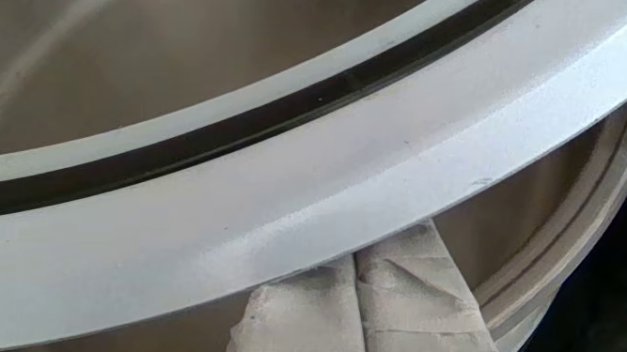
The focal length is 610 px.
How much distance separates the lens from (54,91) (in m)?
0.30

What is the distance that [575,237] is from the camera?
6.56 inches

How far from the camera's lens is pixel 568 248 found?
0.542 feet

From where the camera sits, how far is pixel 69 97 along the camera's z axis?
298mm

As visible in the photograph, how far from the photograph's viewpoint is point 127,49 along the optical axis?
30.8 cm

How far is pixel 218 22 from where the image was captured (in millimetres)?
321

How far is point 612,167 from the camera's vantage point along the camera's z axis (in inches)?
6.87

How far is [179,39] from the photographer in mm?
315
